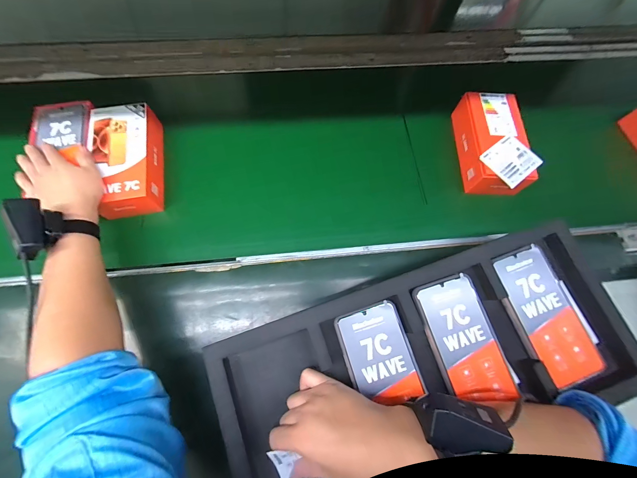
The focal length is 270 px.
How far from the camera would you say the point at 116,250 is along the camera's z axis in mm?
439

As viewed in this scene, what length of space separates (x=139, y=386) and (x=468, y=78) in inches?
50.44

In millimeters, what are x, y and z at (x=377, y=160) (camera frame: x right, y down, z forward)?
(131, -173, 601)

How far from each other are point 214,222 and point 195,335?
38.4cm

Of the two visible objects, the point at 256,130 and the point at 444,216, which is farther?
the point at 256,130

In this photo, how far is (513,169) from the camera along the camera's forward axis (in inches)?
17.56

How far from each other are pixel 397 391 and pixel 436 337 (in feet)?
0.256

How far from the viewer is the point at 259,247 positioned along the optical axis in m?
0.757

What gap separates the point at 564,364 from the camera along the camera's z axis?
12.69 inches

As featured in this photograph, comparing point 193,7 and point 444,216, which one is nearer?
point 444,216

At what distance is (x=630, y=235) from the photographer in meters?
0.449

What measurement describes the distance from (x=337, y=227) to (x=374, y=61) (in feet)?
1.301

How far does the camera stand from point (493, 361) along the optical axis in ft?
1.060

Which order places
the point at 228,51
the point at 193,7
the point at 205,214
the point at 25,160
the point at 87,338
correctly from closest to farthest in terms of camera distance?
the point at 87,338, the point at 25,160, the point at 228,51, the point at 205,214, the point at 193,7

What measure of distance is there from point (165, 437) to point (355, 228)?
0.520m

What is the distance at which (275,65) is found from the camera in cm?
61.3

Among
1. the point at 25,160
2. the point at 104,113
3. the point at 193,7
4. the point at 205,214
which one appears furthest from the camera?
the point at 193,7

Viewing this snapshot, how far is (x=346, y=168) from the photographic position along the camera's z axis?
26.08 inches

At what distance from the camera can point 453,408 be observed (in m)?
0.216

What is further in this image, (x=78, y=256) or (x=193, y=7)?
(x=193, y=7)

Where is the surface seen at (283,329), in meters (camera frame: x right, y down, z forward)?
(-0.042, 0.108, 0.324)

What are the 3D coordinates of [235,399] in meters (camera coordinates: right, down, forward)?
(-0.098, 0.190, 0.321)

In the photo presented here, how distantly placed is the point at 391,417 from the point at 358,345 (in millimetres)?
80
